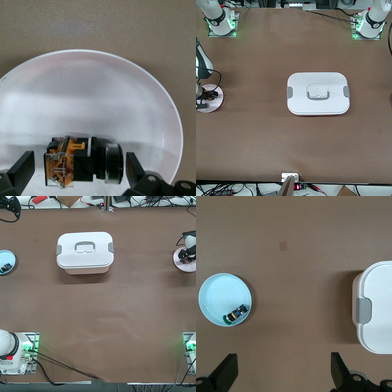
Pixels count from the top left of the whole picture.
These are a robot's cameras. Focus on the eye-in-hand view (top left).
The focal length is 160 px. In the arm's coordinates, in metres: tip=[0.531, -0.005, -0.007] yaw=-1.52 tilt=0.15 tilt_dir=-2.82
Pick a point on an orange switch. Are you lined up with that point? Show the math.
Orange switch: pixel (83, 161)
Spot straight below the gripper: (81, 156)
Error right in the image ≈ 0.002 m
Error up in the image ≈ 0.015 m, ignoring height (the point only appears below the landing spot because of the viewpoint)
Image right, in the arm's axes = (cos(yaw), sin(yaw)) = (cos(-1.52), sin(-1.52)) = (0.051, -0.999)
Image up, in the arm's axes = (-sin(yaw), cos(yaw)) = (0.999, 0.051)
Move = error right · image right + error up · image up = 0.002 · (0.051, -0.999) + 0.015 · (0.999, 0.051) = (0.015, -0.001) m
Target = tip + move = (0.531, -0.005) + (0.015, -0.001) = (0.546, -0.006) m
Length of the move = √(0.015² + (-0.001)²) = 0.015 m
Lined up (within 0.02 m)? 0.015 < 0.02, so yes
